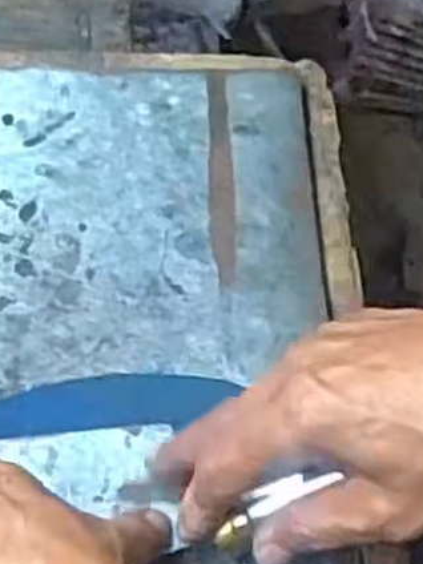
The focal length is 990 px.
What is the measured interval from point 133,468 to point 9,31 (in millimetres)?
312

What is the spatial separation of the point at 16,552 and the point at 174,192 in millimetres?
255

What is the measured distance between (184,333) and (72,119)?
14.2 centimetres

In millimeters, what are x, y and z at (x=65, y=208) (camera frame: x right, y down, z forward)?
(-75, -38, 506)

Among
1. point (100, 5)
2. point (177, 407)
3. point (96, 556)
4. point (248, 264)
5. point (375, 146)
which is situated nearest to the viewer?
point (96, 556)

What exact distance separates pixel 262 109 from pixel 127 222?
0.11 meters

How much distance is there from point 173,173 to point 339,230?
3.59 inches

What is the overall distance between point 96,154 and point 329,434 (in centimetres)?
23.6

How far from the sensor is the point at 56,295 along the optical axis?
0.48 metres

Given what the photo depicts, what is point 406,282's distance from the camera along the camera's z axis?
174.4 cm

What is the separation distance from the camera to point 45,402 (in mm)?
447

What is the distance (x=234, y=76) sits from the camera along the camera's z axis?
1.827 feet

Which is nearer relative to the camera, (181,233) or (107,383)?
(107,383)

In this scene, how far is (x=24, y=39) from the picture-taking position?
0.61 meters

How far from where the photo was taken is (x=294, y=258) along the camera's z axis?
500 millimetres

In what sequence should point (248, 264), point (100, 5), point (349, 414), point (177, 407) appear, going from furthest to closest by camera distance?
point (100, 5), point (248, 264), point (177, 407), point (349, 414)

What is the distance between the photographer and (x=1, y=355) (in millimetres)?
458

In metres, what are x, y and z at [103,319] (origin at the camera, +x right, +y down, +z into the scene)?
(-0.051, 0.018, 0.473)

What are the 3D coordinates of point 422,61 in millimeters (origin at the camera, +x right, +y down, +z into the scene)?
(374, -391, 1759)

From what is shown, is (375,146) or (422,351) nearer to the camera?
(422,351)

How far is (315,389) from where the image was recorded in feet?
1.15

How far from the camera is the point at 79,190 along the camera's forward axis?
0.51 m

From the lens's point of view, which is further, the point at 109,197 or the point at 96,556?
the point at 109,197
